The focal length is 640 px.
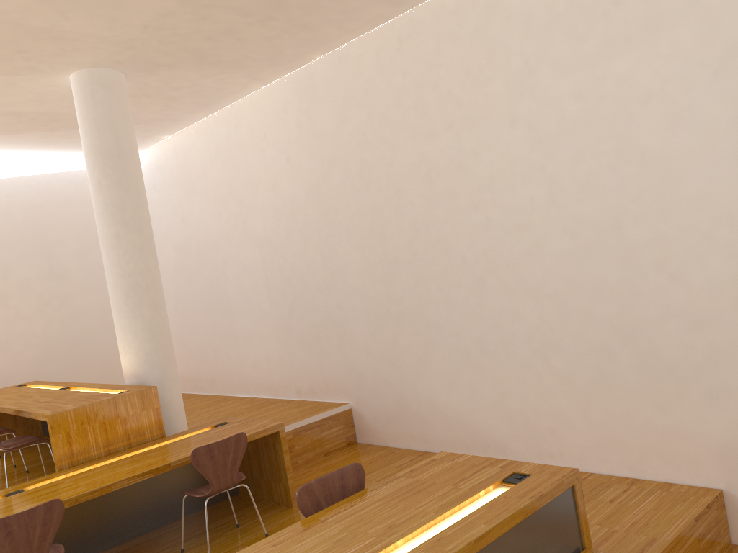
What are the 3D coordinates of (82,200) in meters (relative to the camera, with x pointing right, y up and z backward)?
(-3.62, 0.96, -8.09)

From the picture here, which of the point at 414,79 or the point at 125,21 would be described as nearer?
the point at 125,21

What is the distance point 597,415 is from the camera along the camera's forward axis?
411 centimetres

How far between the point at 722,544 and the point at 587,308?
4.90 feet

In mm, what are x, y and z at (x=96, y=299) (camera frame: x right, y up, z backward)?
(-3437, -296, -8075)

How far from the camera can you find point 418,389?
5.26 metres

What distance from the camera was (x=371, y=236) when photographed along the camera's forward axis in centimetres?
542

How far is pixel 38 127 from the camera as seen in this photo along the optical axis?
6.51 metres

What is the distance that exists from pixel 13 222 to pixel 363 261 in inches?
182

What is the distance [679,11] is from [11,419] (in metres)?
7.10

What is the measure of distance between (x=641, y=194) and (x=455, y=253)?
1451 millimetres

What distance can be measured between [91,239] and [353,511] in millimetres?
6656

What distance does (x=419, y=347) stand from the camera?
5.19 metres

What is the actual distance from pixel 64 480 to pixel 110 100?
296 cm

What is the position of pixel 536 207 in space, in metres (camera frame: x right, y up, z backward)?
(1.11, 0.46, -4.23)

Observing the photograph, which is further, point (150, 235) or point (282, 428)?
point (150, 235)

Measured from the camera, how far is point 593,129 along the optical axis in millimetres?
3872

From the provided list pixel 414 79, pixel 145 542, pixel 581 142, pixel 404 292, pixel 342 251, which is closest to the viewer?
pixel 581 142

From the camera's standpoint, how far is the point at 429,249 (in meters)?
4.96

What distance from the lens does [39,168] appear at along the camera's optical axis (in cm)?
790

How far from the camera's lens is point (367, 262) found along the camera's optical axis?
18.0ft

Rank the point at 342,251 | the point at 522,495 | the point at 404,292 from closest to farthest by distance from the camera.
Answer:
the point at 522,495
the point at 404,292
the point at 342,251

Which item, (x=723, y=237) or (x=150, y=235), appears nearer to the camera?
(x=723, y=237)
